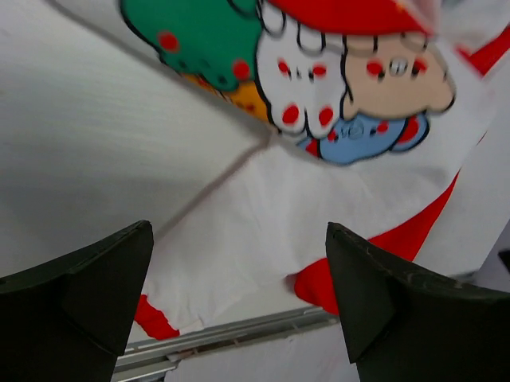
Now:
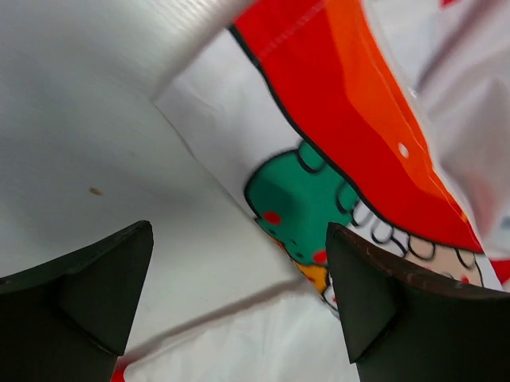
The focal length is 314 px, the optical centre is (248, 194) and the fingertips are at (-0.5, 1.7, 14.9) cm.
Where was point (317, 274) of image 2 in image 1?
[251, 97]
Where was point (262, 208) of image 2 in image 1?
[155, 35]
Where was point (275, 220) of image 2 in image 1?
[173, 44]
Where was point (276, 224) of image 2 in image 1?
[177, 49]
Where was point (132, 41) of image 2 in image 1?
out of view
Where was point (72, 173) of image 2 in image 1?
out of view
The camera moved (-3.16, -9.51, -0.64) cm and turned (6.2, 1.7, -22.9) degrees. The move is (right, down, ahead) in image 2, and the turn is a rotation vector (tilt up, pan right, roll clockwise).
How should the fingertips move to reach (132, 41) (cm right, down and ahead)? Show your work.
Same point in image 1: out of view, so can't triangulate
Depth by eye ≈ 13.8 cm
Right of the camera = (x - centre x) * depth / focal length = (132 - 248) * 13.8 / 314 = -5.1 cm
Down from the camera = (y - centre y) * depth / focal length = (41 - 194) * 13.8 / 314 = -6.7 cm
Offset = (right, down, depth) - fingertips = (-5.1, -6.7, 13.8) - (-0.5, 1.7, 14.9) = (-4.6, -8.4, -1.1) cm
Between the fingers? no
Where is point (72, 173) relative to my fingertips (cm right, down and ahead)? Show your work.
Same point in image 1: out of view, so can't triangulate
Depth by eye ≈ 15.9 cm
Right of the camera = (x - centre x) * depth / focal length = (72 - 248) * 15.9 / 314 = -8.9 cm
Down from the camera = (y - centre y) * depth / focal length = (173 - 194) * 15.9 / 314 = -1.1 cm
Offset = (right, down, depth) - fingertips = (-8.9, -1.1, 15.9) - (-0.5, 1.7, 14.9) = (-8.4, -2.8, 1.0) cm
Between the fingers? no
